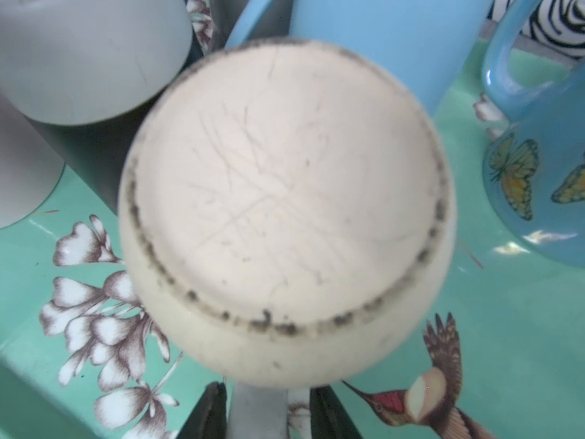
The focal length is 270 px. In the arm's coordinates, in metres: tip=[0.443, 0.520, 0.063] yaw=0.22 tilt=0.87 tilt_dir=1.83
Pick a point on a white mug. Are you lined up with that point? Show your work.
White mug: pixel (288, 204)
Spot straight below the gripper: (264, 395)
Error right in the image ≈ 0.008 m
Error up in the image ≈ 0.038 m
Image right, in the arm's axes = (cos(yaw), sin(yaw)) = (cos(0.22), sin(0.22)) = (0.976, 0.218)
Image up, in the arm's axes = (-sin(yaw), cos(yaw)) = (-0.218, 0.976)
Move = error right × image right + error up × image up = 0.008 × (0.976, 0.218) + 0.038 × (-0.218, 0.976) = (0.000, 0.039) m
Target = tip + move = (0.443, 0.520) + (0.000, 0.039) = (0.443, 0.559) m
Length of the move = √(0.000² + 0.039²) = 0.039 m
Lined up (within 0.02 m)? 0.039 ≥ 0.02, so no
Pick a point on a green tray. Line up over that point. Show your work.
Green tray: pixel (559, 328)
Spot straight below the gripper: (264, 395)
Error right in the image ≈ 0.145 m
Error up in the image ≈ 0.024 m
Image right, in the arm's axes = (cos(yaw), sin(yaw)) = (cos(0.22), sin(0.22)) = (0.976, 0.218)
Image up, in the arm's axes = (-sin(yaw), cos(yaw)) = (-0.218, 0.976)
Move = error right × image right + error up × image up = 0.145 × (0.976, 0.218) + 0.024 × (-0.218, 0.976) = (0.136, 0.055) m
Target = tip + move = (0.443, 0.520) + (0.136, 0.055) = (0.579, 0.575) m
Length of the move = √(0.136² + 0.055²) = 0.147 m
Already lined up (within 0.02 m)? 0.147 ≥ 0.02, so no
